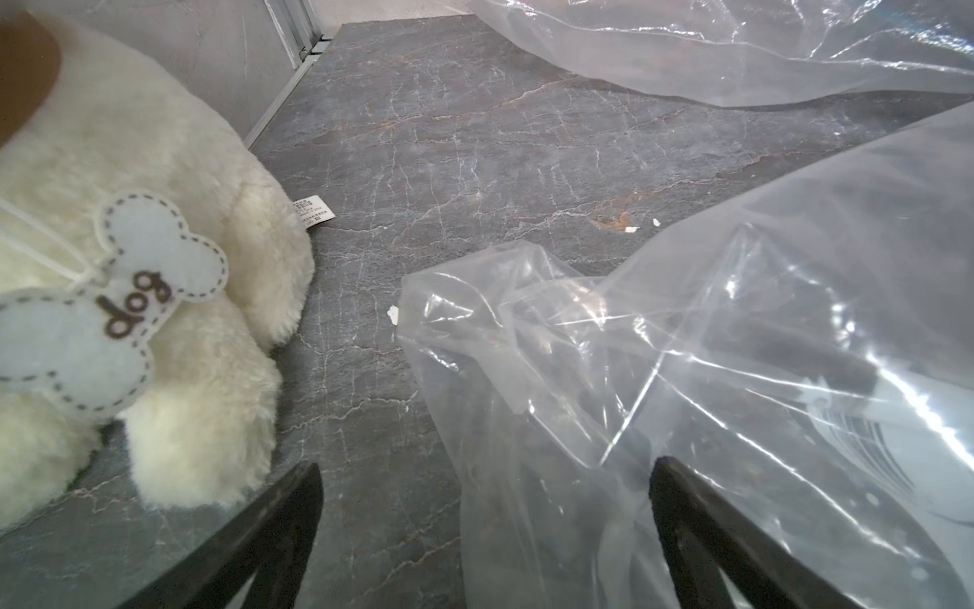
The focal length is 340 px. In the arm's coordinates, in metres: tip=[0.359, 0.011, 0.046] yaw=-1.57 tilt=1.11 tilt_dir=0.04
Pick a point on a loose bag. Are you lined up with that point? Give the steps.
Loose bag: at (738, 343)
Where the gripper would land if it went straight down: (495, 501)
Offset right in the picture ≈ 0.104 m
Offset up in the picture ≈ 0.053 m
Picture right, in the arm's axes = (cos(yaw), sin(yaw)) = (cos(-1.57), sin(-1.57)) = (0.001, -1.000)
Picture up, in the arm's axes = (-sin(yaw), cos(yaw)) = (1.000, 0.001)
Move = offset right × picture right + offset up × picture up = 0.104 × (0.001, -1.000) + 0.053 × (1.000, 0.001) = (0.053, -0.104) m
Goal = tip + move = (0.359, 0.011) + (0.053, -0.104) = (0.412, -0.093) m
Distance to move = √(0.053² + (-0.104)²) = 0.117 m
Lined up (within 0.02 m)? 0.117 ≥ 0.02, so no
